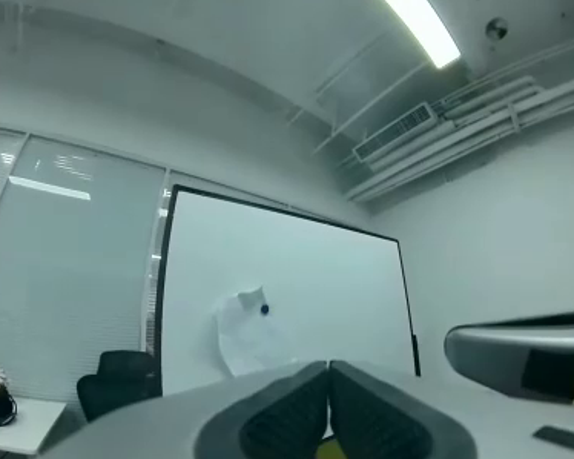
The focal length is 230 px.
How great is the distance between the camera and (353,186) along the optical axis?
3.015 metres

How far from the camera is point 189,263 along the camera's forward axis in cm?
67.1

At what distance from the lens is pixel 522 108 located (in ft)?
4.069

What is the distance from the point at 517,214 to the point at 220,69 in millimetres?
3176

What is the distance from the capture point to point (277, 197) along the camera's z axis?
7.241 ft

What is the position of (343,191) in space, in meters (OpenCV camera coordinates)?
(0.695, -0.493, 2.848)

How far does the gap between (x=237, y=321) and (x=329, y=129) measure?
2625 millimetres

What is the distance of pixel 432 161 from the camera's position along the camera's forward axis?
2058mm

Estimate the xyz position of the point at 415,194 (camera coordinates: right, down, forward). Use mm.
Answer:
(1578, -469, 2604)

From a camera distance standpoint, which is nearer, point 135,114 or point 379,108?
point 135,114

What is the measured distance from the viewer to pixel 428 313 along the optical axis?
2.113m

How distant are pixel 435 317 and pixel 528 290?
987 mm

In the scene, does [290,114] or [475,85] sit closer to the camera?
[475,85]

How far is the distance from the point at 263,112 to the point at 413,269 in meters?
2.461

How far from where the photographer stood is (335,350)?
2.565 feet

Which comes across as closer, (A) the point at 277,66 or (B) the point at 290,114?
(A) the point at 277,66

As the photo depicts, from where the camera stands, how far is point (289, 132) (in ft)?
8.507
